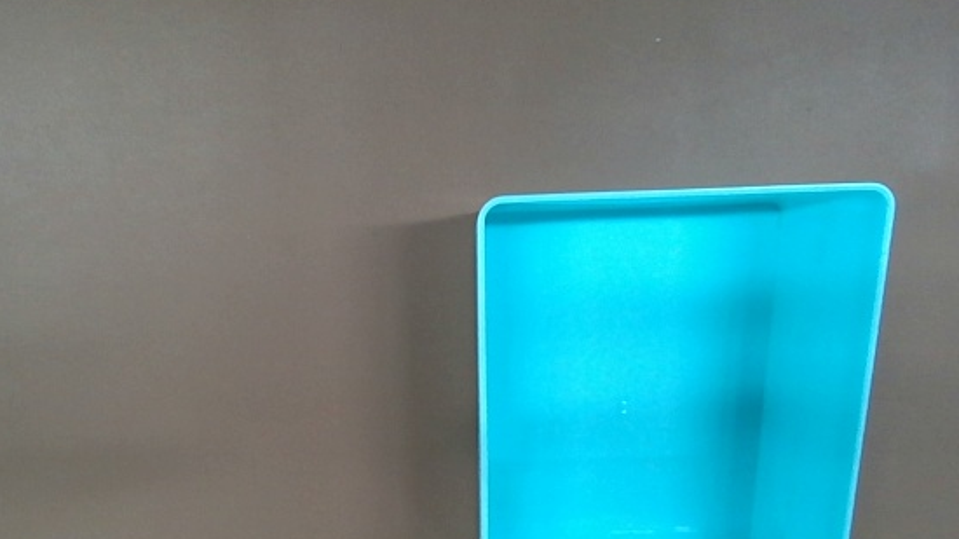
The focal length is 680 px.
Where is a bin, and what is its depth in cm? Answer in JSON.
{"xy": [628, 400], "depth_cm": 51.6}
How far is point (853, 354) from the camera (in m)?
0.423
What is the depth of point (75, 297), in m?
0.500
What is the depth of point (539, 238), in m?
0.490
